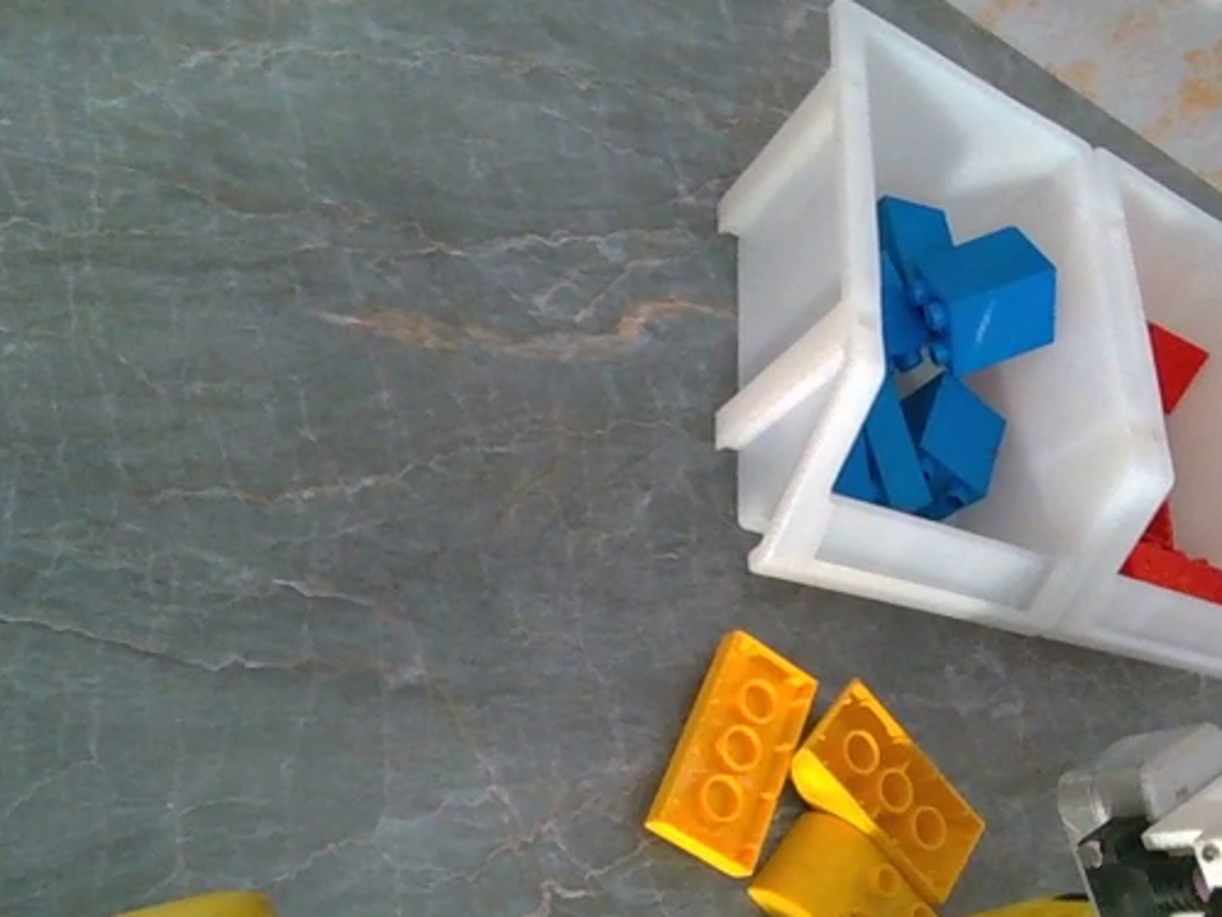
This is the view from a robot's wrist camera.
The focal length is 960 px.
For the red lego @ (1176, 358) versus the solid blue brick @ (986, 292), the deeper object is the red lego.
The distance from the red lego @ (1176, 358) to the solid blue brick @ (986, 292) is 6 inches.
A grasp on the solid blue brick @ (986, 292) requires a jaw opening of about 2 inches.
